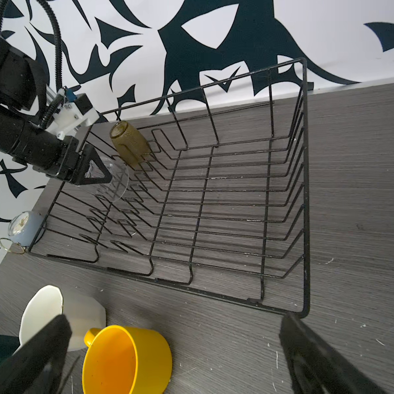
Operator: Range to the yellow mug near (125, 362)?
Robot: 309 millimeters
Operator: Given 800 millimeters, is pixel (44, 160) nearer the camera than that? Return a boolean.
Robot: true
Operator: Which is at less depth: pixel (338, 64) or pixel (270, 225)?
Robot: pixel (270, 225)
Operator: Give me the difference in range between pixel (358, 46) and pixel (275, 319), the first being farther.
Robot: 118 millimeters
